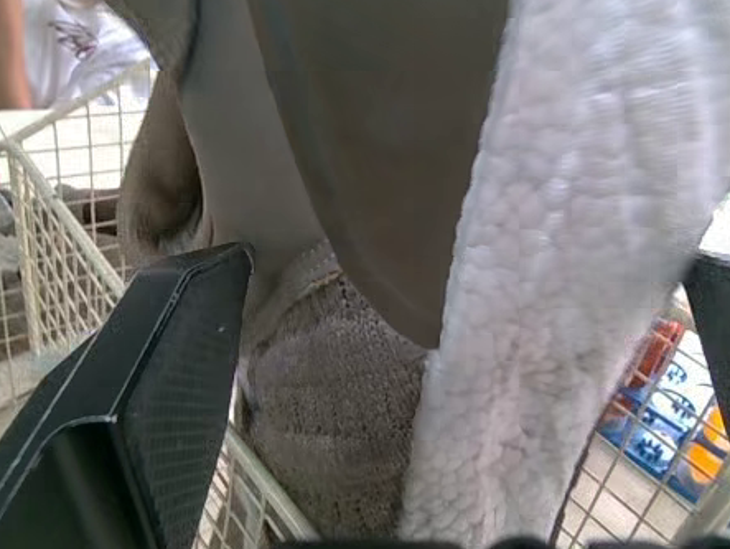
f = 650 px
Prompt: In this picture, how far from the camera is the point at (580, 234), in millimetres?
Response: 79

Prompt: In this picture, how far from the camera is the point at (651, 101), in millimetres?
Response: 73

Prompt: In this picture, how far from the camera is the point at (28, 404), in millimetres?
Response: 67

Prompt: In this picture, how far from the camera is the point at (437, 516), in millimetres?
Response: 92

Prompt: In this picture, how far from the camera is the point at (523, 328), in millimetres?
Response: 82

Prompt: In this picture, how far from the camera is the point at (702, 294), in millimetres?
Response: 84

